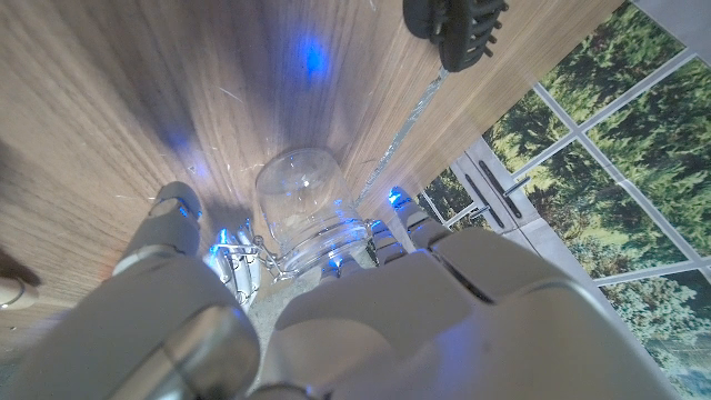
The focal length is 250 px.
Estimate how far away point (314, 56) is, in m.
0.141
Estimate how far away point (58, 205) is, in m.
0.139
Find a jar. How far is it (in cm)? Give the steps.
Pixel: (300, 211)
Edges: (280, 154), (327, 260)
Apparent size = √((327 − 280)² + (260 − 154)²) = 116 px
Physical size ≈ 8.6 cm
Depth = focal length × physical size ÷ apparent size = 250 × 8.6 ÷ 116 = 18.5 cm
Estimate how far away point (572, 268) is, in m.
0.418
